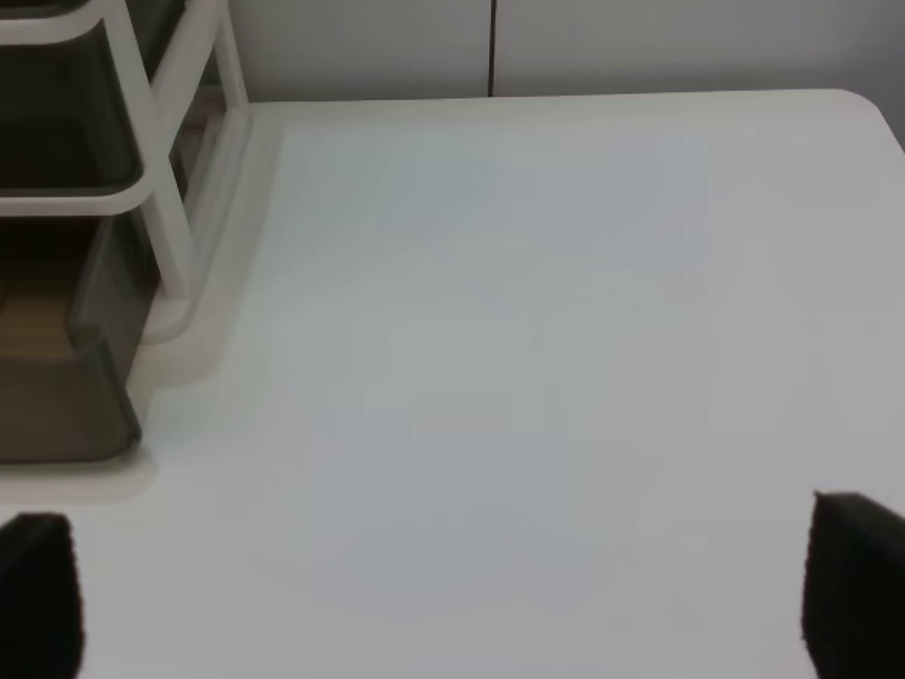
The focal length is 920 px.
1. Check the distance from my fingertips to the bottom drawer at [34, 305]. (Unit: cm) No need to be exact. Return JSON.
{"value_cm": 40}
